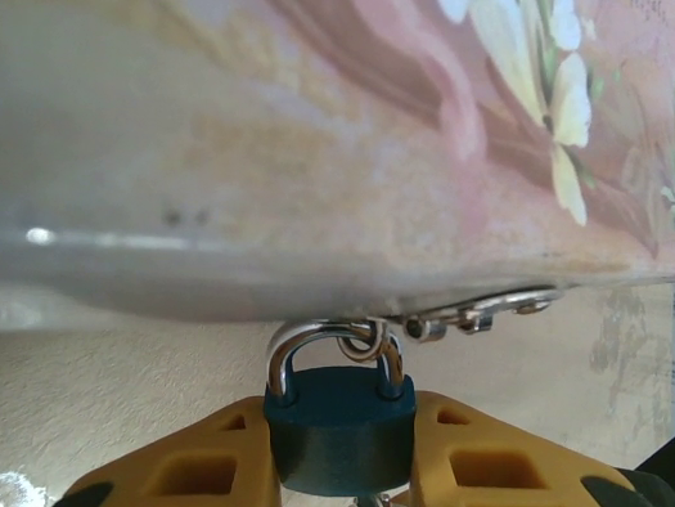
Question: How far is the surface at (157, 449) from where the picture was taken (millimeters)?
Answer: ~74 millimeters

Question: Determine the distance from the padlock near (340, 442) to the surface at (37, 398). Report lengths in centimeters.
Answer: ~7.3 centimeters

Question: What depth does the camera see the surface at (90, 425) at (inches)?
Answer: ~4.6 inches

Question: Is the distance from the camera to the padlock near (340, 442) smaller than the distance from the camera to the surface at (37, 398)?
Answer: yes

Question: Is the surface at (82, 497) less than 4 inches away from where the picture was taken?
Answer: yes

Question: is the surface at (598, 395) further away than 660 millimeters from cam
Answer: no

